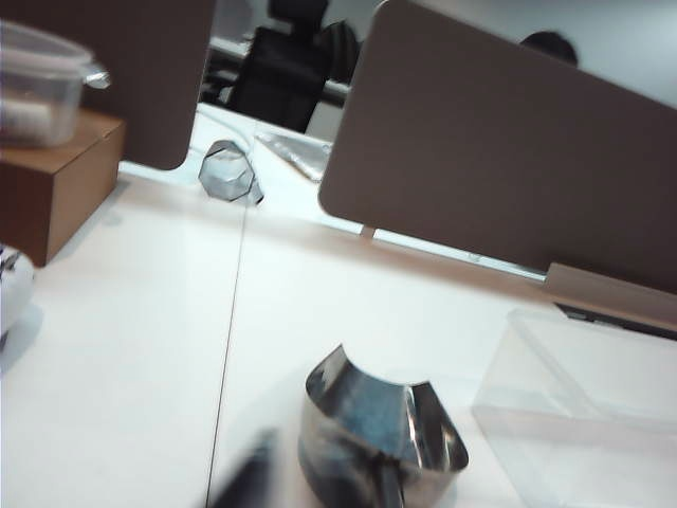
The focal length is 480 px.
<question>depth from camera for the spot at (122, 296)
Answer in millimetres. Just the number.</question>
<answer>429</answer>
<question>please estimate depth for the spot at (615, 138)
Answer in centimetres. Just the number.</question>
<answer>74.9</answer>
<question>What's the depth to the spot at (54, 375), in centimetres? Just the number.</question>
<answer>32.5</answer>
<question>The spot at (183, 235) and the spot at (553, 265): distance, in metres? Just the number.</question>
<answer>0.597</answer>
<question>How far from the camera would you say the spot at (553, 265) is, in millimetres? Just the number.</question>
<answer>816</answer>
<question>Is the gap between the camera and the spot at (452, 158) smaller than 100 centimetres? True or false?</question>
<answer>True.</answer>
